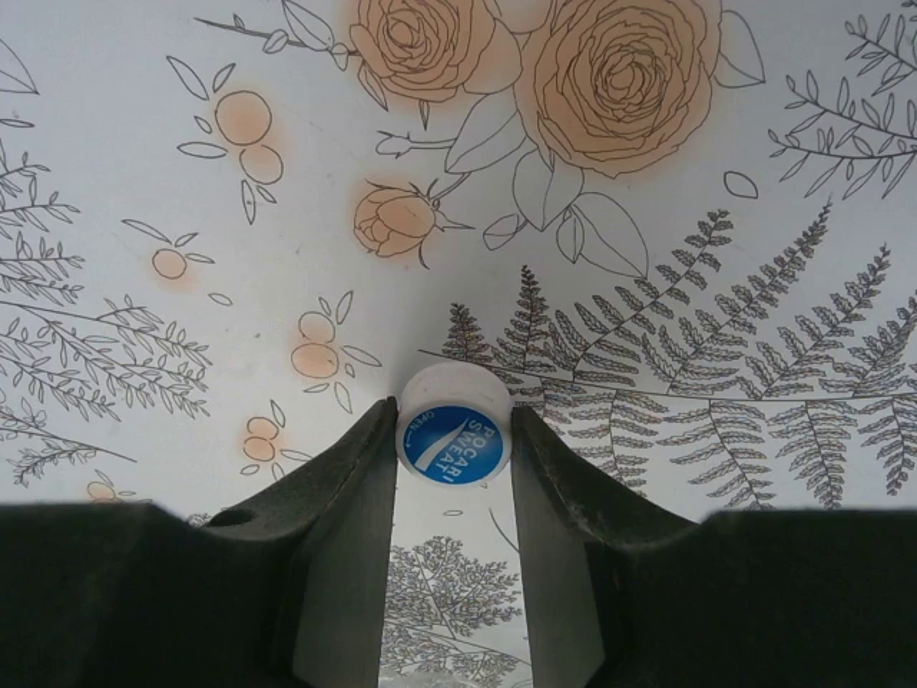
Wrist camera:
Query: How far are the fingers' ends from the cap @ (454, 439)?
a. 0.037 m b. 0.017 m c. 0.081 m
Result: b. 0.017 m
